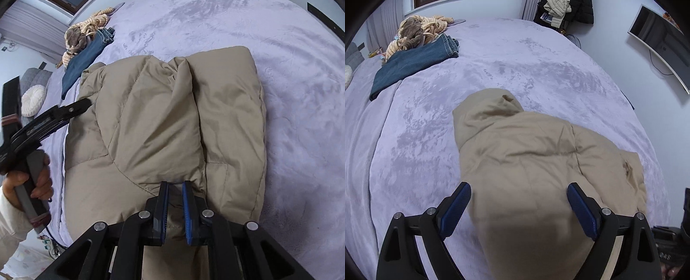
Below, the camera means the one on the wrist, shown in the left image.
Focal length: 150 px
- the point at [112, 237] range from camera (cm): 6.1
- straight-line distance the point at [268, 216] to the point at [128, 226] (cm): 14.6
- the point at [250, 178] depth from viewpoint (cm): 9.9
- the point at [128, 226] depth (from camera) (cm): 6.5
